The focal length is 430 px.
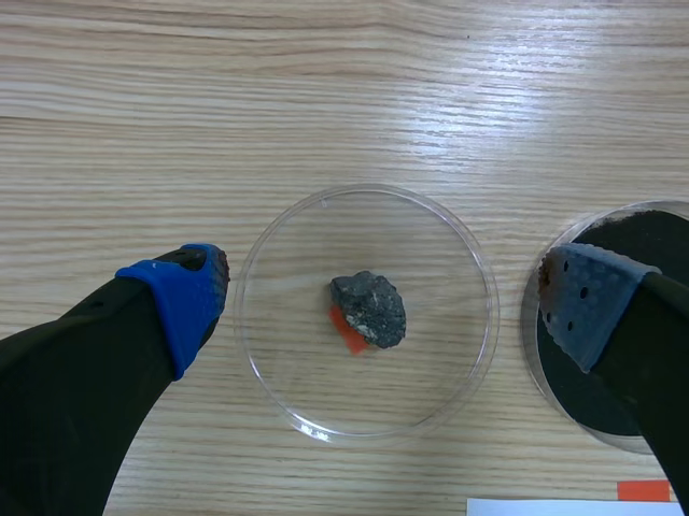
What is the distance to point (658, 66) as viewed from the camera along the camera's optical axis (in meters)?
0.159

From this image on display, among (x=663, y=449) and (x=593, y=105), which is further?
(x=593, y=105)

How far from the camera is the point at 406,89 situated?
0.158m

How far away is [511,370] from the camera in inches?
6.25

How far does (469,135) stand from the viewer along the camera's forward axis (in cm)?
15.8

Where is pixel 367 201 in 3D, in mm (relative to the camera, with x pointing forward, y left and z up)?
(157, -7, 24)

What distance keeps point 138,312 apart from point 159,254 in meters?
0.081

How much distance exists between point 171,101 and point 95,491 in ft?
0.436

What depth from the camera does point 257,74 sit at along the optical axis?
0.515ft

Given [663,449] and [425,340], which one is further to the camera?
[425,340]

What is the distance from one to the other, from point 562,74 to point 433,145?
0.057 m

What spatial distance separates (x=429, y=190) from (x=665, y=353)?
0.098 m

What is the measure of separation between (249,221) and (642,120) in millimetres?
153

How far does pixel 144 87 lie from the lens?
6.16 inches

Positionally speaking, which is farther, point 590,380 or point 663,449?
point 590,380

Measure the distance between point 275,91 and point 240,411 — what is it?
4.70 inches

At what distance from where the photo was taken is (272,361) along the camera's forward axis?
15.6 centimetres

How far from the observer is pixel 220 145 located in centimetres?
15.6

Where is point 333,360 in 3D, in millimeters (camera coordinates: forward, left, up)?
(156, 6, -35)

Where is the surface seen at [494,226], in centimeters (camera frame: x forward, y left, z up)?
(15.7, -5.5, 1.5)

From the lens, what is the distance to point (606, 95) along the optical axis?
0.159 m
